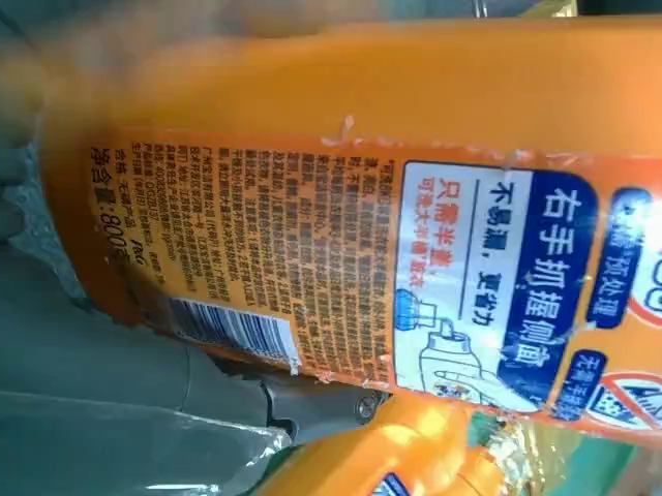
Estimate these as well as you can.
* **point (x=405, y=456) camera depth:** 24.9 cm.
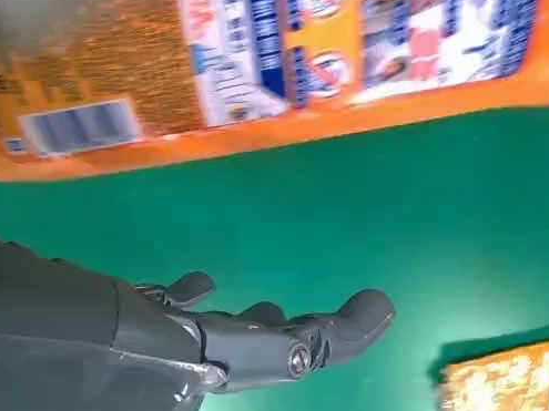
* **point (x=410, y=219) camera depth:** 25.7 cm.
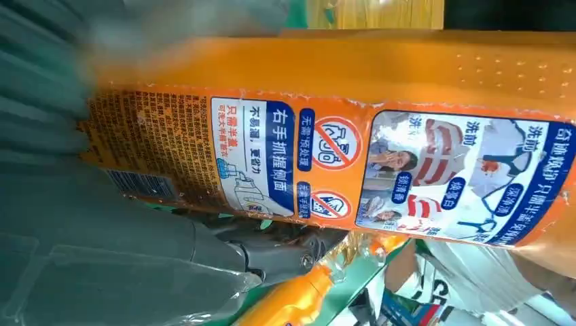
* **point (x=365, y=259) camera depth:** 72.9 cm.
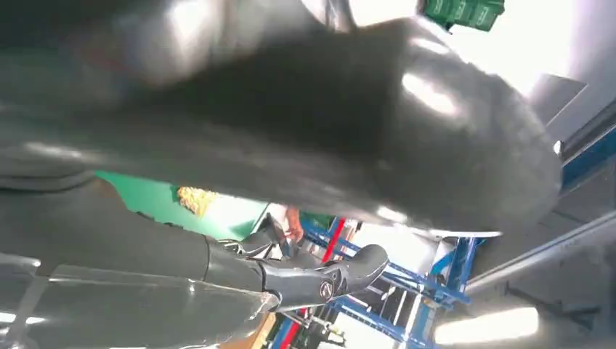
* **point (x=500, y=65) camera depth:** 345.4 cm.
